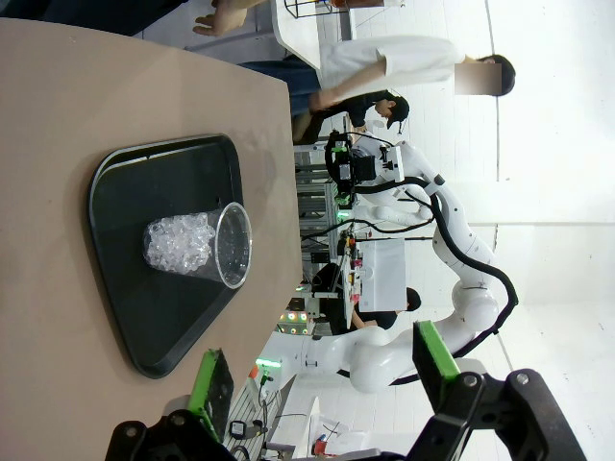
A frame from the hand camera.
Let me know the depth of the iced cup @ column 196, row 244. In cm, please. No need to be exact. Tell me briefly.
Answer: Depth: 34 centimeters.
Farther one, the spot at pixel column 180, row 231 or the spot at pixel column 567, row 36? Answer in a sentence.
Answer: The spot at pixel column 567, row 36, it's more distant.
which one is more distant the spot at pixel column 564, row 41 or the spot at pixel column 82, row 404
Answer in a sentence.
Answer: The spot at pixel column 564, row 41 is farther.
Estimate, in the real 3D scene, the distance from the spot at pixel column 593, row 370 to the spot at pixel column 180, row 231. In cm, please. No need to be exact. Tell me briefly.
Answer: About 404 centimeters.
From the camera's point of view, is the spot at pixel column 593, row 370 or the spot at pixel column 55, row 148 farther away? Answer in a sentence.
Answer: The spot at pixel column 593, row 370 is farther.
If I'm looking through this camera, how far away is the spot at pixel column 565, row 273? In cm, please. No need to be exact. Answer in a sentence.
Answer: Its depth is about 361 centimeters.
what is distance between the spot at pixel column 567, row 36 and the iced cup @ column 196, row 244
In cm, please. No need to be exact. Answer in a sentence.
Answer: It comes to 458 centimeters.
